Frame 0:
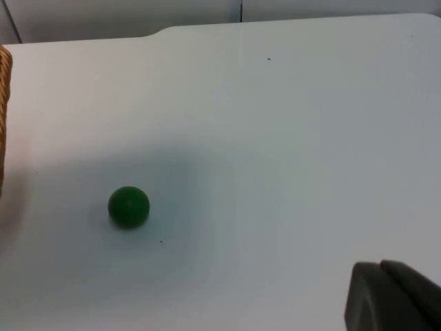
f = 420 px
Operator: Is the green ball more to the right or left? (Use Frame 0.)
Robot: left
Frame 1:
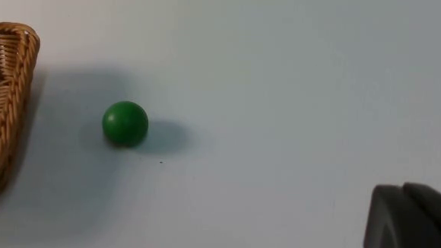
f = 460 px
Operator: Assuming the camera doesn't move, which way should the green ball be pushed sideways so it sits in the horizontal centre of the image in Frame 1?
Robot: right
